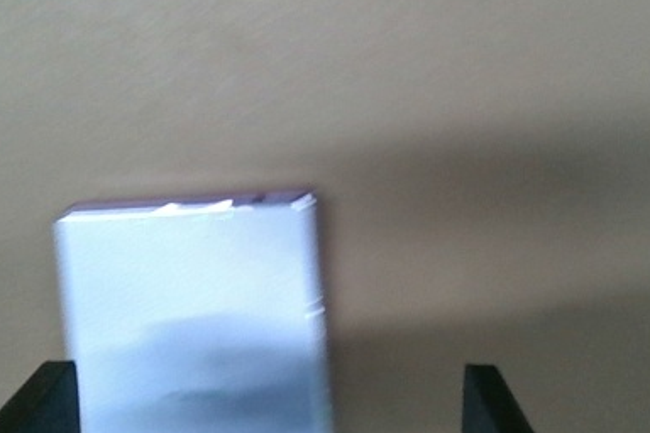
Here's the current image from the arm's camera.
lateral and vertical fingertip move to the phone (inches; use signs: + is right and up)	[-1.0, 0.5]
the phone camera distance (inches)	7.4
